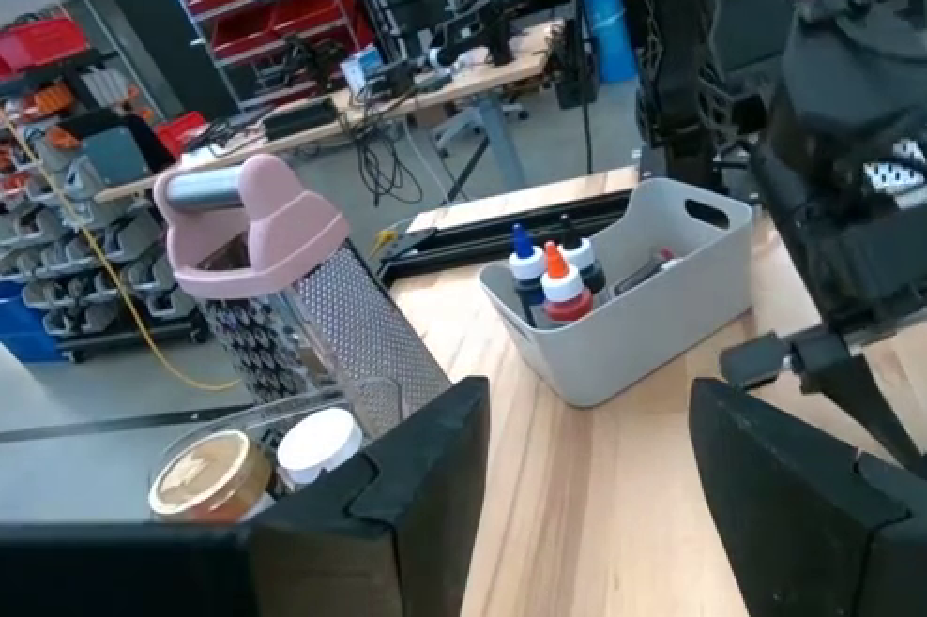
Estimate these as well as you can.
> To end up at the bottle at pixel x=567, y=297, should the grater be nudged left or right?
Right
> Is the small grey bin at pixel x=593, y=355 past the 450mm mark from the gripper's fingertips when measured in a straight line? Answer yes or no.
No
